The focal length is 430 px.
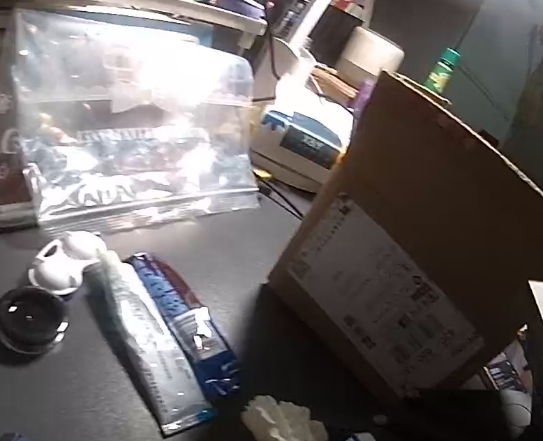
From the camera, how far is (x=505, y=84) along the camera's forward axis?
147.0cm

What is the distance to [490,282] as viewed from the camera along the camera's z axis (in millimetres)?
209

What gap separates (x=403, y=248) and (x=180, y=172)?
0.632ft

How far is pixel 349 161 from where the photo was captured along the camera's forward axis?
0.252 meters

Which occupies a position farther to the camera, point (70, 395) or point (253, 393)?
point (253, 393)

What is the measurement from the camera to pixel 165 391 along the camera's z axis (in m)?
0.200

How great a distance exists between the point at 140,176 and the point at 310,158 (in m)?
0.203

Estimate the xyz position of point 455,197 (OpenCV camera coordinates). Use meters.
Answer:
(0.097, -0.016, 0.212)

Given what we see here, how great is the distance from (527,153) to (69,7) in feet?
8.918

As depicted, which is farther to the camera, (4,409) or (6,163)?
(6,163)

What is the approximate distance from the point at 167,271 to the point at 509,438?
220 mm

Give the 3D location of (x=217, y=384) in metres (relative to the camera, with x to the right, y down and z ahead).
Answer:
(-0.029, 0.090, 0.221)

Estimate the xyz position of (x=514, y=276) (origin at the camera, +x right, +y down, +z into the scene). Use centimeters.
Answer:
(12.9, 2.1, 19.9)

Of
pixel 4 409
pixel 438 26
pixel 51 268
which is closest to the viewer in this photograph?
pixel 4 409

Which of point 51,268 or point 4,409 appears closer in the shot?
point 4,409

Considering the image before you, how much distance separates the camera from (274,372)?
255 millimetres

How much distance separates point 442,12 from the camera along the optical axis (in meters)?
0.618

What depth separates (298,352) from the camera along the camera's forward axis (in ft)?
0.919

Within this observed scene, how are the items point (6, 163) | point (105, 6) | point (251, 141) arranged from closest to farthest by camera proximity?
point (6, 163) < point (105, 6) < point (251, 141)

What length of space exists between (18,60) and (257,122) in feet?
0.860

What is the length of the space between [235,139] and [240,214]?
7.3 centimetres

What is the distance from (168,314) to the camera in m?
0.237

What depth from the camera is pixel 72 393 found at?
18.0 centimetres
